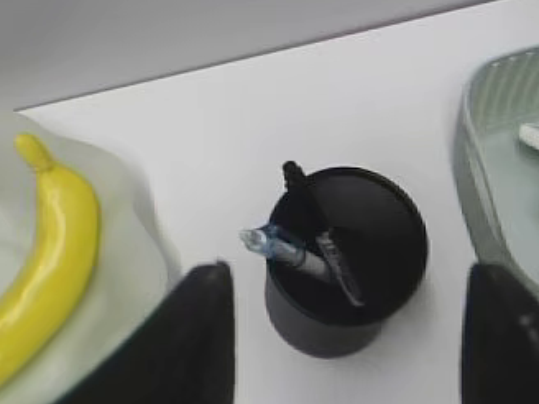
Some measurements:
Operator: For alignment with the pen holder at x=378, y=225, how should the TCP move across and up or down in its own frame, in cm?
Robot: right: 2.2, then down: 14.0
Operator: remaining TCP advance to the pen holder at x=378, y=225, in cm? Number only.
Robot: 27.4
